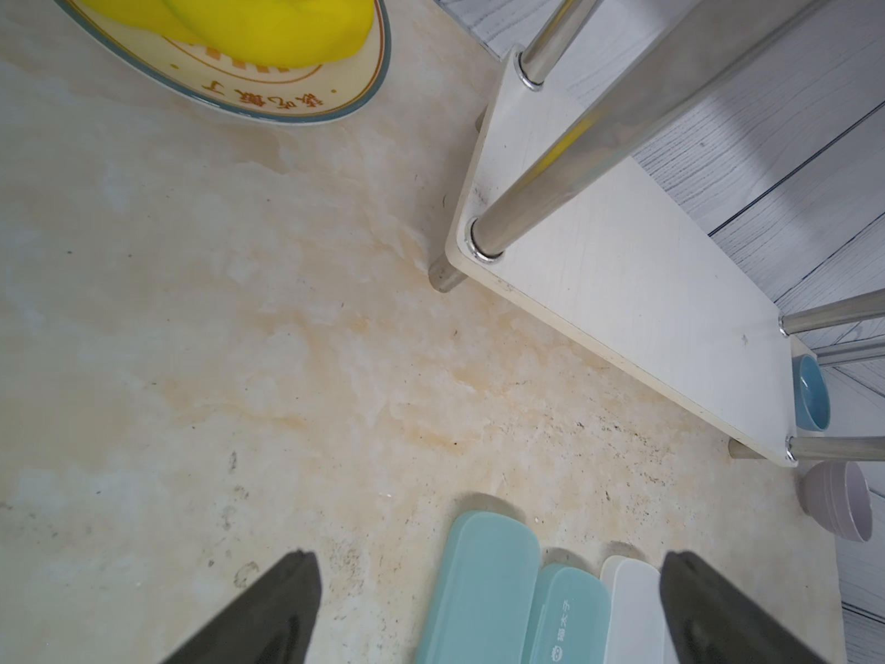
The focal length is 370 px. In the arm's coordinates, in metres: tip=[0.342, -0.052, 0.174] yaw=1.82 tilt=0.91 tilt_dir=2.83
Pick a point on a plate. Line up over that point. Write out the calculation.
Plate: at (320, 93)
Going straight down, the gripper lands at: (330, 503)
Gap right in the picture ≈ -0.034 m
Gap up in the picture ≈ 0.251 m
Picture right, in the arm's axes = (cos(yaw), sin(yaw)) = (cos(1.82), sin(1.82)) = (-0.247, 0.969)
Picture up, in the arm's axes = (-sin(yaw), cos(yaw)) = (-0.969, -0.247)
Move = gap right × picture right + gap up × picture up = -0.034 × (-0.247, 0.969) + 0.251 × (-0.969, -0.247) = (-0.235, -0.095) m
Goal = tip + move = (0.342, -0.052) + (-0.235, -0.095) = (0.107, -0.147) m
Distance to move = √((-0.235)² + (-0.095)²) = 0.253 m
Already lined up (within 0.02 m)? 0.253 ≥ 0.02, so no
